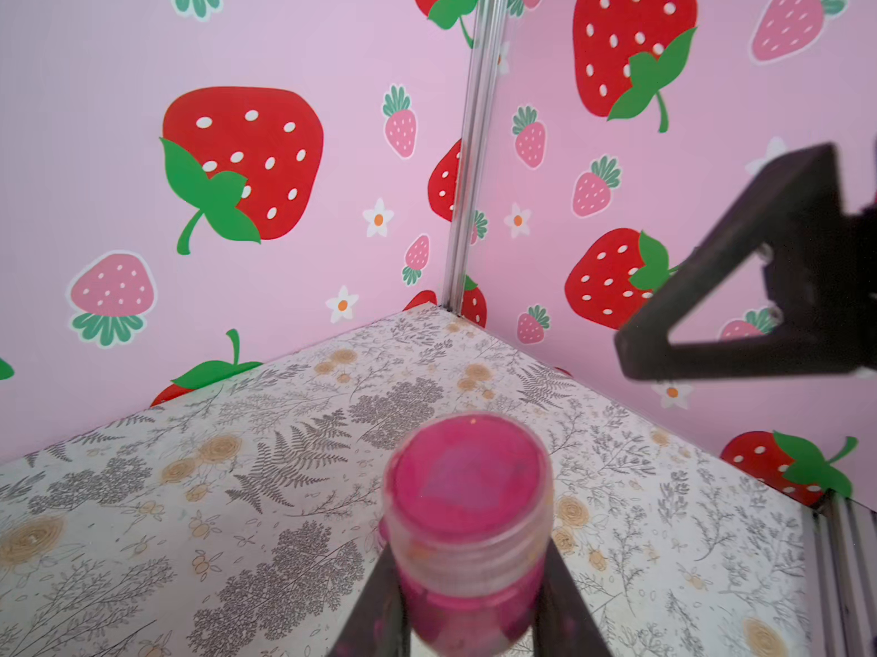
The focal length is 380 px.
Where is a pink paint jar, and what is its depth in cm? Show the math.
Pixel: (449, 465)
Edge pixels: (388, 540), (550, 530)
Size in pixels = √((550 - 388)² + (540 - 530)²) = 162 px
Actual size ≈ 2.8 cm
Depth = focal length × actual size / size in pixels = 380 × 2.8 / 162 = 6.6 cm
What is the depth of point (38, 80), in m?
0.300
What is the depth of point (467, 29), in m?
0.595
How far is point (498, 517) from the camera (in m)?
0.062
